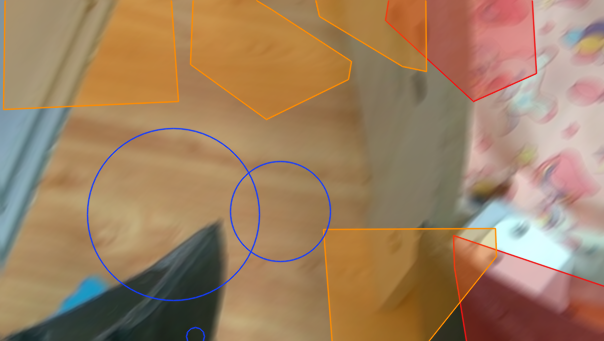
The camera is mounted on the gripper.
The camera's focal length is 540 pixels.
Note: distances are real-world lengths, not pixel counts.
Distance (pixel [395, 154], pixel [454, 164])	82 millimetres
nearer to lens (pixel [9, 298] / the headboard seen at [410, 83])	the headboard seen at [410, 83]
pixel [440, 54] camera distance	217 millimetres
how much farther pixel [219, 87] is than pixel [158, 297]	390 millimetres
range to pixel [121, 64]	493 millimetres
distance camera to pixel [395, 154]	307 millimetres
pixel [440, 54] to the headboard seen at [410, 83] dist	47 millimetres
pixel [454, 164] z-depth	227 millimetres
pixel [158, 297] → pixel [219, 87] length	405 millimetres
